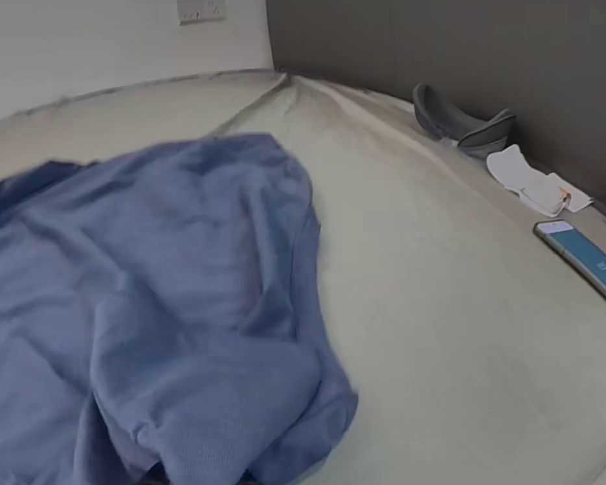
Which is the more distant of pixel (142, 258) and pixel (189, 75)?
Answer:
Pixel (189, 75)
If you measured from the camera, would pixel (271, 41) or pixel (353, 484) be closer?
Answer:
Pixel (353, 484)
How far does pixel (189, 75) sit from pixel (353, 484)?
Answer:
About 1427 millimetres
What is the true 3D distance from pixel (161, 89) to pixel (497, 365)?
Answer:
About 1129 millimetres
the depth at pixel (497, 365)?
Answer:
About 211 millimetres
